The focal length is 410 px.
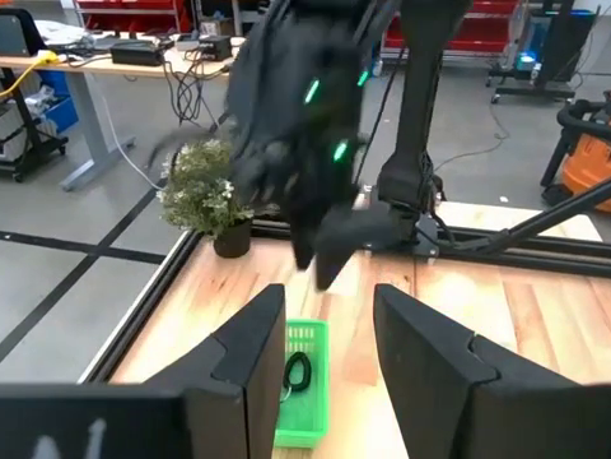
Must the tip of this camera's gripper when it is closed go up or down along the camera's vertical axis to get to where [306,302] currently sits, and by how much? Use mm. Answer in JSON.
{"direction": "down", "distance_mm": 94}

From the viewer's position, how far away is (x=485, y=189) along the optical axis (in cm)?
262.9

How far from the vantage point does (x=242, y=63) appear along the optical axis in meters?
0.28

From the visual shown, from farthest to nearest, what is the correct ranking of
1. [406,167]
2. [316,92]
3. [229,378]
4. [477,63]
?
[477,63] → [406,167] → [316,92] → [229,378]

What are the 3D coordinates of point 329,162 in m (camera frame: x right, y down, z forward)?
(0.019, -0.054, 0.334)

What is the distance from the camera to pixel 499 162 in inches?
114.45

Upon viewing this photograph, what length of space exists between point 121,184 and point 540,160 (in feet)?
9.43

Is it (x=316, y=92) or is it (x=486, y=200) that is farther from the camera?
(x=486, y=200)

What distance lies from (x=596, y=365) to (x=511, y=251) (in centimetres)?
22.1

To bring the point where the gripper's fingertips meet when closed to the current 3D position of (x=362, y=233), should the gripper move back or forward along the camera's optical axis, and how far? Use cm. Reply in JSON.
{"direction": "forward", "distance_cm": 20.1}

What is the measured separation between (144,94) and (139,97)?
0.07 meters

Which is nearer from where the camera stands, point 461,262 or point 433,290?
point 433,290

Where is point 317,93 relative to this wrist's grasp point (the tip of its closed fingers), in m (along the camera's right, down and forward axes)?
(0.001, -0.111, 0.169)

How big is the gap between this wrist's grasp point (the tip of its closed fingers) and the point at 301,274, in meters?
0.59

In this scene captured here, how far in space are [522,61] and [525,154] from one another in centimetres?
158.4

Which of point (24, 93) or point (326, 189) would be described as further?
point (24, 93)

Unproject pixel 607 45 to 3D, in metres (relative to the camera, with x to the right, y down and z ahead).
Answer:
(3.198, -1.948, 4.432)

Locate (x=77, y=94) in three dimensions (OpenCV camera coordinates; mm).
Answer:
(-1441, -846, 2542)

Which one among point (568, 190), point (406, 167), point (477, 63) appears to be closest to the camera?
point (406, 167)

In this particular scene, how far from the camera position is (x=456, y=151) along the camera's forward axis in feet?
10.03

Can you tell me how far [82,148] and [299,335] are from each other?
311.7cm

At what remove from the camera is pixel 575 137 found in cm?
232.1

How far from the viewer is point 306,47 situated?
270 millimetres

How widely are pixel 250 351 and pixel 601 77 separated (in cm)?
485.1

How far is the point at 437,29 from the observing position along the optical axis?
0.51m

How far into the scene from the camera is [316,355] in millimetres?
551

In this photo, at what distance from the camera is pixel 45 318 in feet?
5.67
